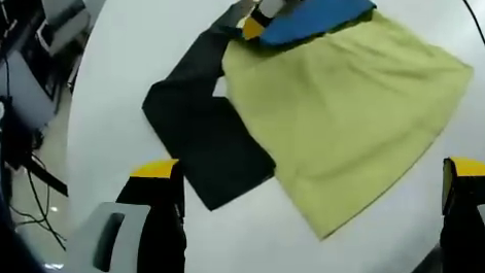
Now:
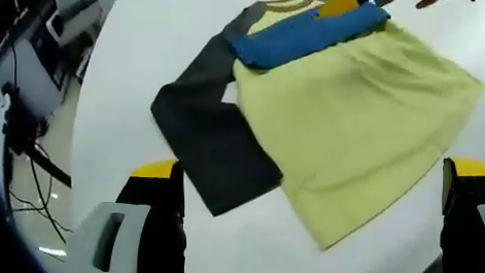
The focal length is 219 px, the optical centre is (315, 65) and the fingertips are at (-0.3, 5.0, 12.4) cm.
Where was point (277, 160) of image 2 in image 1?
[270, 150]
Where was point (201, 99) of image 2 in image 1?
[192, 95]
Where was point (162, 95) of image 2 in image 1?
[153, 93]
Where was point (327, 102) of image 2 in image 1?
[317, 91]
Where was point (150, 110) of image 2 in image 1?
[142, 110]
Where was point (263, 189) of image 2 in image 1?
[257, 180]
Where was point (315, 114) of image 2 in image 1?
[306, 104]
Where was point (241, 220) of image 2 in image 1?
[238, 213]
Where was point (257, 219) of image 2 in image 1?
[254, 212]
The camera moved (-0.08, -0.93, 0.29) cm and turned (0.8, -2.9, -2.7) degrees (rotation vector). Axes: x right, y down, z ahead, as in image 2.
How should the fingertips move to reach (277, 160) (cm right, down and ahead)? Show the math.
Match in image 1: (270, 150)
Lens distortion: small
Corrected for the turn = (270, 150) rotated by (-0.8, 2.9, 2.7) degrees = (277, 151)
Disparity in y = 151 - 160 = -9 px, too small to triangulate
Estimated depth ≈ 21.5 cm
Right of the camera ≈ -4.0 cm
Down from the camera ≈ 10.1 cm
Offset = (right, down, depth) - fingertips = (-4.0, 10.1, 21.5) - (-0.3, 5.0, 12.4) = (-3.7, 5.1, 9.1) cm
Would the fingertips close on that exact spot? no
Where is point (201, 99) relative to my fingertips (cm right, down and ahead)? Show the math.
Match in image 1: (192, 95)
Lens distortion: too large to triangulate
Estimated depth ≈ 25.5 cm
Right of the camera ≈ -14.8 cm
Down from the camera ≈ 4.4 cm
Offset = (right, down, depth) - fingertips = (-14.8, 4.4, 25.5) - (-0.3, 5.0, 12.4) = (-14.5, -0.6, 13.1) cm
Would the fingertips close on that exact spot? no
